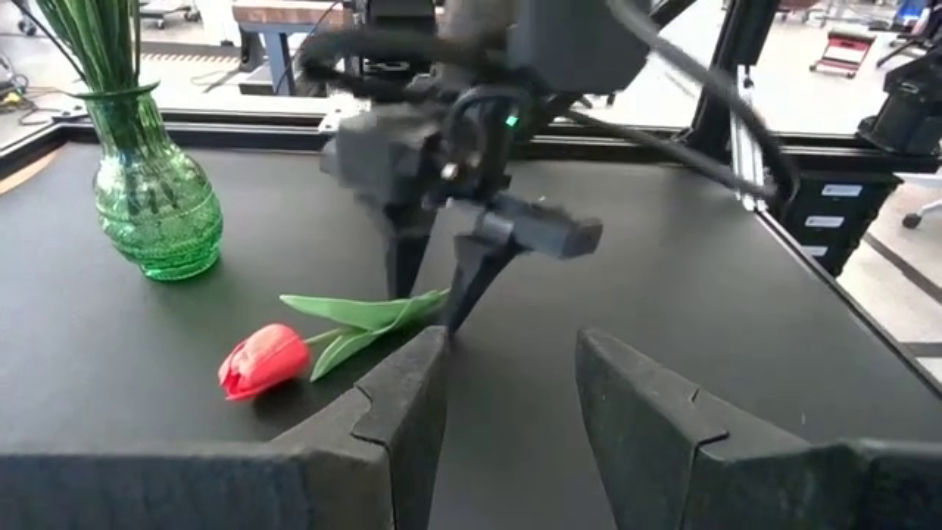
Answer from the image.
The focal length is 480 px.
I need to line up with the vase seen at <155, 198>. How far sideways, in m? 0.222m left
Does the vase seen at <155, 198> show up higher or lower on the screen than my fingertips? higher
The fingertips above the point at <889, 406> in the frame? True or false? true
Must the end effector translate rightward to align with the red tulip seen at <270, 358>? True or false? false
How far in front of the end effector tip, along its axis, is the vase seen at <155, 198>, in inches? 8.4in
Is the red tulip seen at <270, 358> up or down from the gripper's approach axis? down
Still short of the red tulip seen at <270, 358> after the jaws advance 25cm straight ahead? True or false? false
